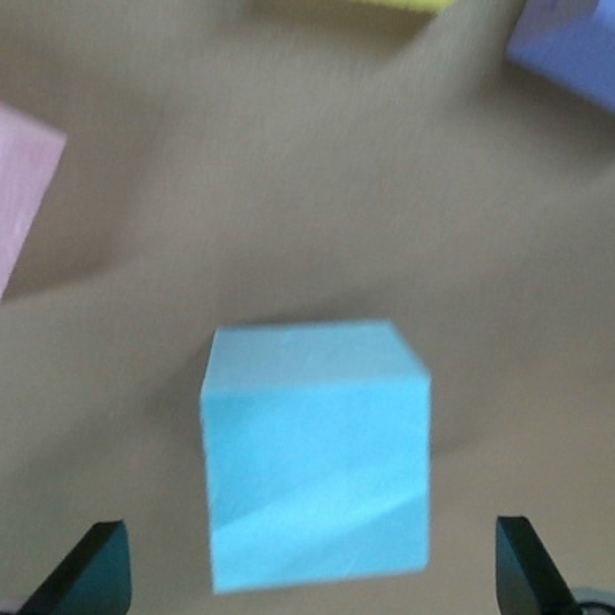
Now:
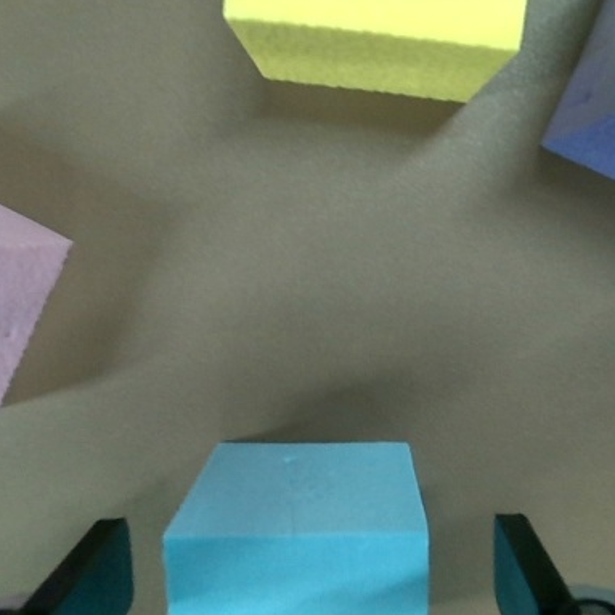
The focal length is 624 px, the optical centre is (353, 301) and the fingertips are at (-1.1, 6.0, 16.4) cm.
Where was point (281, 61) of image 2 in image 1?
out of view
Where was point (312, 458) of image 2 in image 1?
[307, 338]
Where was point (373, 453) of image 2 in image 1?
[359, 331]
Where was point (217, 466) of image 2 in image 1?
[224, 346]
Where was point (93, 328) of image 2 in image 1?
[90, 224]
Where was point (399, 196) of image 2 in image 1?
[380, 97]
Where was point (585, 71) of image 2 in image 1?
out of view
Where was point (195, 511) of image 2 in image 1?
[219, 376]
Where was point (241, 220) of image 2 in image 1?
[233, 119]
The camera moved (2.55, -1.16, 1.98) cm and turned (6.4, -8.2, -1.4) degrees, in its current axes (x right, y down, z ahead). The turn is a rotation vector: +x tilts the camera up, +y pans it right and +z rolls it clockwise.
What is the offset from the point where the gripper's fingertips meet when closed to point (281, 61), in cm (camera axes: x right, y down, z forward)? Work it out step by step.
Same point in image 1: out of view, so can't triangulate
Depth ≈ 15.4 cm
Right of the camera = (x - centre x) * depth / focal length = (281 - 353) * 15.4 / 624 = -1.8 cm
Down from the camera = (y - centre y) * depth / focal length = (61 - 301) * 15.4 / 624 = -5.9 cm
From the fingertips = (right, down, depth) - fingertips = (-1.8, -5.9, 15.4) - (-1.1, 6.0, 16.4) = (-0.7, -11.9, -1.0) cm
If I closed now, would that point be between the fingertips? no
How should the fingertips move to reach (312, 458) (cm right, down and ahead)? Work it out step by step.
Same point in image 1: (307, 338)
Lens distortion: small
With the camera's turn undone = (307, 338) rotated by (-6.4, 8.2, 1.4) degrees = (395, 409)
Disparity in x = 395 - 312 = 83 px
Pixels from centre = 395 - 353 = 42 px
Depth = (focal length * move right - pixels from centre * move ahead) / disparity = (624 * 2.55 - 42 * 1.98) / 83 = (1591.2 - 83.16) / 83 = 1508.04 / 83 = 18.2 cm
Right of the camera = (x - centre x) * depth / focal length = (312 - 353) * 18.2 / 624 = -1.2 cm
Down from the camera = (y - centre y) * depth / focal length = (458 - 301) * 18.2 / 624 = 4.6 cm
From the fingertips = (right, down, depth) - fingertips = (-1.2, 4.6, 18.2) - (-1.1, 6.0, 16.4) = (-0.1, -1.4, 1.8) cm
If I closed now, would that point be between the fingertips? no
